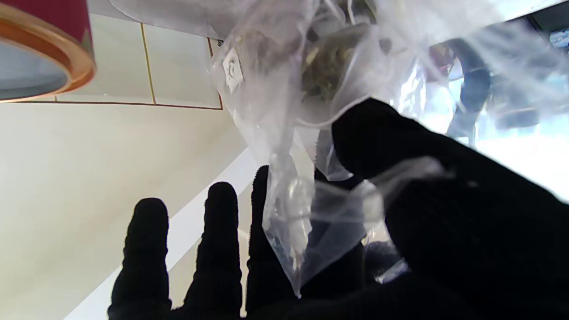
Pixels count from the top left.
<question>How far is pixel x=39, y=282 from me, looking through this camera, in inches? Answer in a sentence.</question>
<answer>In camera coordinates, pixel x=39, y=282 has a depth of 10.6 in.</answer>
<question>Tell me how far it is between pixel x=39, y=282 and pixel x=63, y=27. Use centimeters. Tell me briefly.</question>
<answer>Straight-line distance, pixel x=39, y=282 to pixel x=63, y=27: 33.1 cm.</answer>
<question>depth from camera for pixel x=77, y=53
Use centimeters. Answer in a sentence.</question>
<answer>The distance from the camera to pixel x=77, y=53 is 9.0 cm.</answer>
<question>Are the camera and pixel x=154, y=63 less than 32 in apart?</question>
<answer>Yes</answer>
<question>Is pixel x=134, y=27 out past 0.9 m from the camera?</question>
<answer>No</answer>
